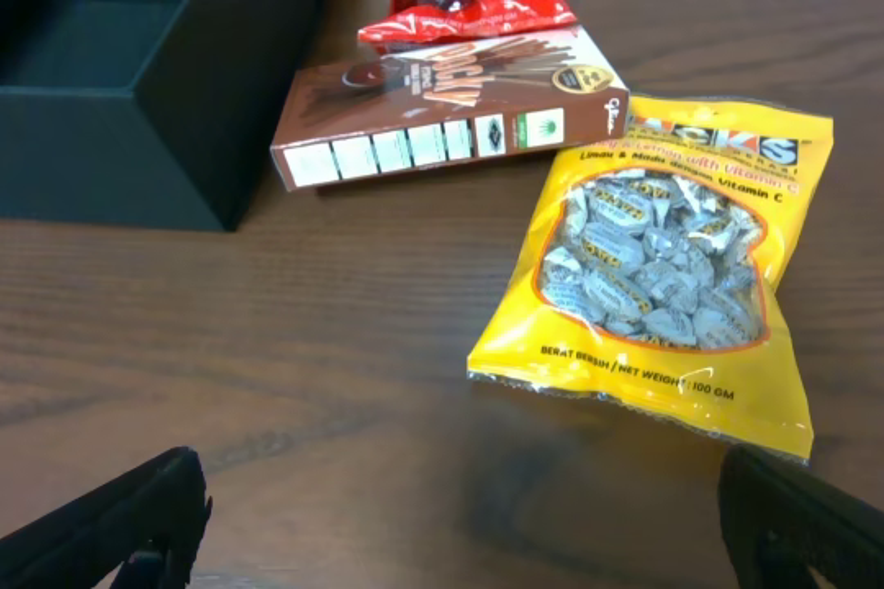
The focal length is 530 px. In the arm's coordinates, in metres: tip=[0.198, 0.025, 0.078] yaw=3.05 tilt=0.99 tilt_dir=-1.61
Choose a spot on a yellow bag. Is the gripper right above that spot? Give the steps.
Yellow bag: at (639, 321)
Going straight down, the gripper lands at: (473, 547)
Error right in the image ≈ 0.057 m
Error up in the image ≈ 0.067 m
Image right, in the arm's axes = (cos(yaw), sin(yaw)) = (cos(3.05), sin(3.05)) = (-0.996, 0.091)
Image up, in the arm's axes = (-sin(yaw), cos(yaw)) = (-0.091, -0.996)
Move = error right × image right + error up × image up = 0.057 × (-0.996, 0.091) + 0.067 × (-0.091, -0.996) = (-0.063, -0.062) m
Target = tip + move = (0.198, 0.025) + (-0.063, -0.062) = (0.135, -0.037) m
Distance to move = √((-0.063)² + (-0.062)²) = 0.088 m
Lined up (within 0.02 m)? 0.088 ≥ 0.02, so no
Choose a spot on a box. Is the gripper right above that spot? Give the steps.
Box: at (460, 103)
Going straight down, the gripper lands at: (473, 547)
Error right in the image ≈ -0.002 m
Error up in the image ≈ 0.162 m
Image right, in the arm's axes = (cos(yaw), sin(yaw)) = (cos(3.05), sin(3.05)) = (-0.996, 0.091)
Image up, in the arm's axes = (-sin(yaw), cos(yaw)) = (-0.091, -0.996)
Move = error right × image right + error up × image up = -0.002 × (-0.996, 0.091) + 0.162 × (-0.091, -0.996) = (-0.013, -0.162) m
Target = tip + move = (0.198, 0.025) + (-0.013, -0.162) = (0.185, -0.137) m
Distance to move = √((-0.013)² + (-0.162)²) = 0.163 m
Lined up (within 0.02 m)? 0.163 ≥ 0.02, so no
